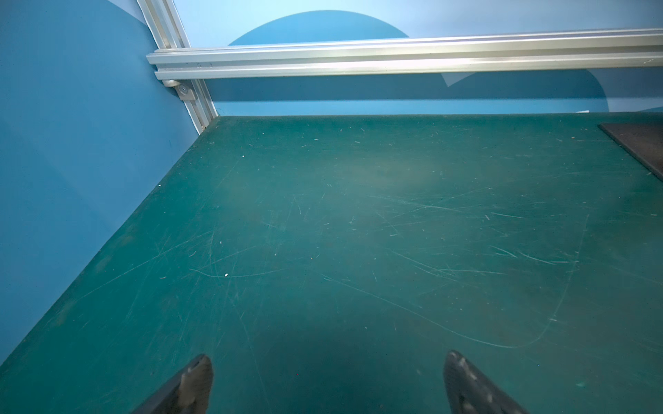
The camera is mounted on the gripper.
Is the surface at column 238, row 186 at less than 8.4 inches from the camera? no
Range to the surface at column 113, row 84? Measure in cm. 29.5 centimeters
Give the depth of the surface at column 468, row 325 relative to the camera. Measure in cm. 16.3 centimeters
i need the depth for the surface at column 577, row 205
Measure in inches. 8.9 inches
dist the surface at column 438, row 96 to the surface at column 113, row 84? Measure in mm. 444 millimeters
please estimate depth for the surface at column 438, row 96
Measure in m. 0.350 meters
